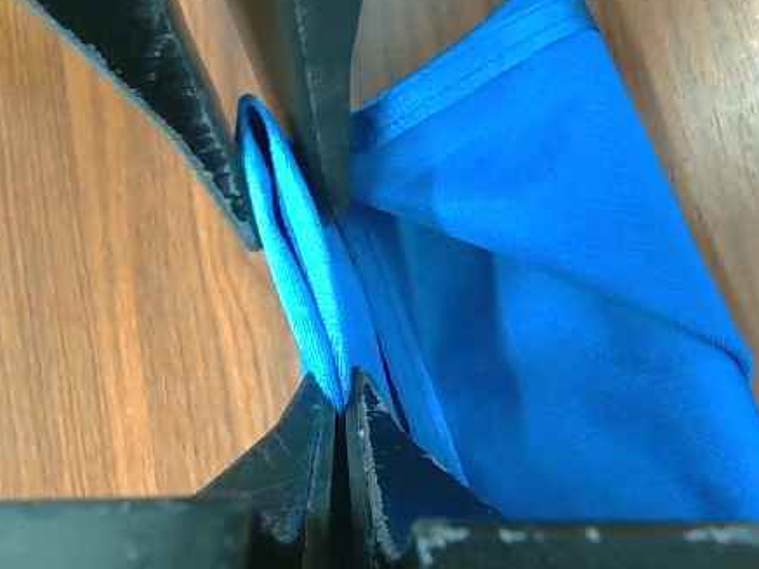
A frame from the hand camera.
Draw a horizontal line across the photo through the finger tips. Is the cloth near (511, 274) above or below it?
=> above
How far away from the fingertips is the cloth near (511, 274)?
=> around 45 mm
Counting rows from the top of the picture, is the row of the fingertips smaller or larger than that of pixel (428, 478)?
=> smaller
